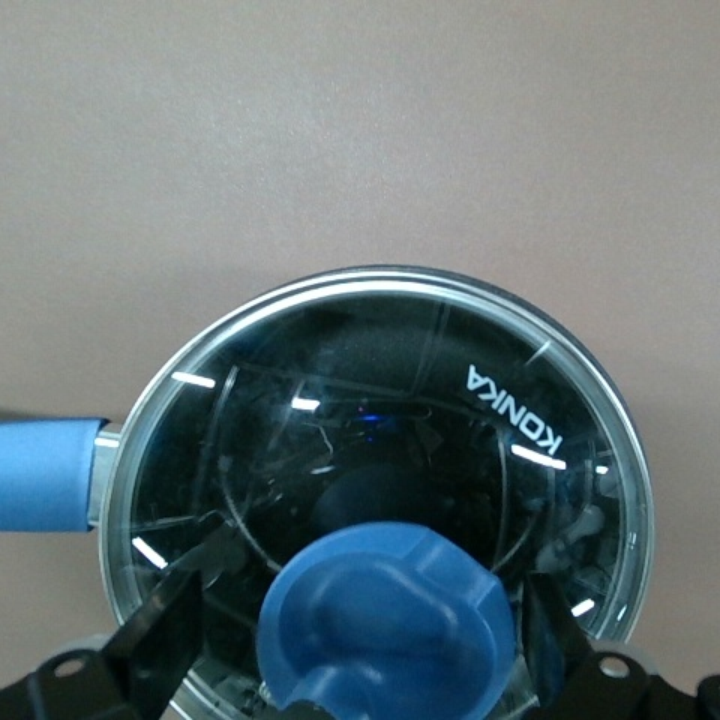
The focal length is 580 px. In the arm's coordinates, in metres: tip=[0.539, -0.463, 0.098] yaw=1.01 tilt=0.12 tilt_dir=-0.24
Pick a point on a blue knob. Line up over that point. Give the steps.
Blue knob: at (386, 617)
Where the gripper would land: (364, 586)
Offset right in the image ≈ 0.006 m
Offset up in the image ≈ 0.011 m (measured in the arm's xy plane; from this camera angle, the point appears below the landing spot)
Image right, in the arm's axes = (cos(yaw), sin(yaw)) = (cos(1.01), sin(1.01)) = (0.532, 0.847)
Image up, in the arm's axes = (-sin(yaw), cos(yaw)) = (-0.847, 0.532)
Move = offset right × image right + offset up × image up = 0.006 × (0.532, 0.847) + 0.011 × (-0.847, 0.532) = (-0.006, 0.011) m
Goal = tip + move = (0.539, -0.463) + (-0.006, 0.011) = (0.533, -0.452) m
Length of the move = √((-0.006)² + 0.011²) = 0.013 m
Lined up before the move (within 0.02 m)? 0.013 < 0.02, so yes
